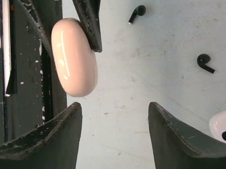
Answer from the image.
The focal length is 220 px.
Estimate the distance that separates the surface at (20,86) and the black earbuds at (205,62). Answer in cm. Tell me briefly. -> roughly 26.5 cm
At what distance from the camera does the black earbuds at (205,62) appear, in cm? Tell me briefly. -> Roughly 28.8 cm from the viewpoint.
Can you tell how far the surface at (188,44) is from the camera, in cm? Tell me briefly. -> Close to 30.0 cm.
